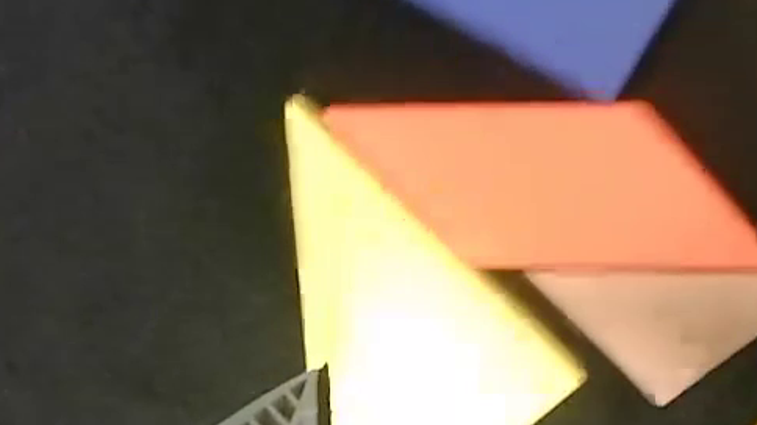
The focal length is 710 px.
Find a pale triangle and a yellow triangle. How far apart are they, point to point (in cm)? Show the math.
Pale triangle: at (667, 328), depth ≈ 12.0 cm
Yellow triangle: at (440, 371), depth ≈ 12.8 cm
Offset across the image ≈ 3.8 cm
Depth offset = 12.8 - 12.0 = 0.8 cm
Straight-line distance = sqrt(offset across the image^2 + depth offset^2) = sqrt(3.8^2 + 0.8^2) = 3.9 cm
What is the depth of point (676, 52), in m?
0.111
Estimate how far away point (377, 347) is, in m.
0.126
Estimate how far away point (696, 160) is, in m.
0.117
